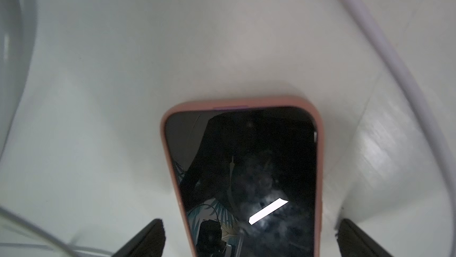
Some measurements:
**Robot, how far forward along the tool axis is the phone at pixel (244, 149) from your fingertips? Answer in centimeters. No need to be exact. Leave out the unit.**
1

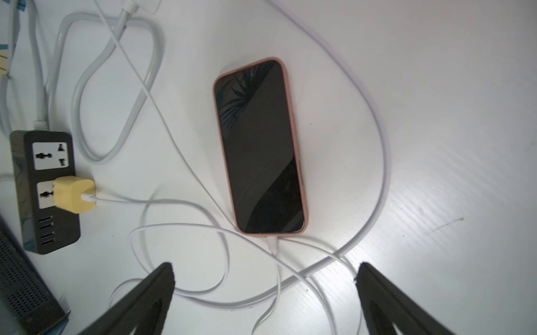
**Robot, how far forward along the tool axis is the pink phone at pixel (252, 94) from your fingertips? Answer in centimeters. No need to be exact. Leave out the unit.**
13

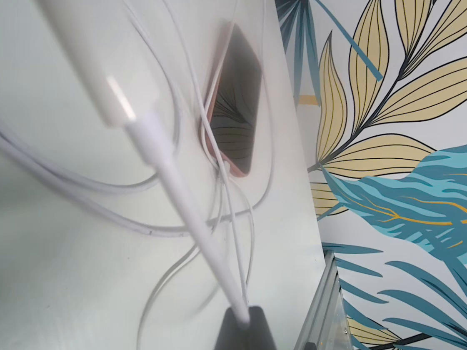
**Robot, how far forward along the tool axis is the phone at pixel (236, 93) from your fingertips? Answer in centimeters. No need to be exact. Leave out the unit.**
23

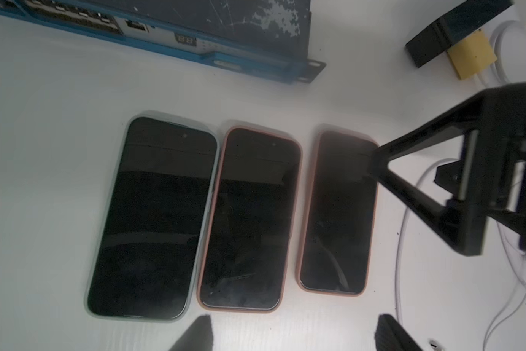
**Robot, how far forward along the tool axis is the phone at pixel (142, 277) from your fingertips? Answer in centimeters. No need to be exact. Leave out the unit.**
8

